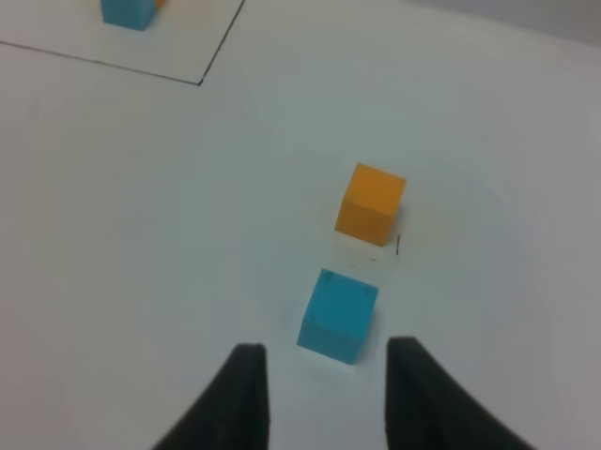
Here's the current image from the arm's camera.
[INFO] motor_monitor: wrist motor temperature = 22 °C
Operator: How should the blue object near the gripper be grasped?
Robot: Gently, by two opposite sides
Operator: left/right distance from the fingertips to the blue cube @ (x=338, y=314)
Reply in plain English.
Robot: From here, 2.7 cm to the right.
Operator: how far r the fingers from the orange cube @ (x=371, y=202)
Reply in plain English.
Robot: My estimate: 30.6 cm.
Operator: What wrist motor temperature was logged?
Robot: The logged wrist motor temperature was 22 °C.
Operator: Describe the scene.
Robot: An orange block and a blue block sit near each other on a pale, plain surface. More blue and orange is partly visible at the top left, beside thin dark lines that meet at a corner. Two dark gripper fingers show at the bottom edge.
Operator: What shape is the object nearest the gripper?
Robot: Roughly a cube
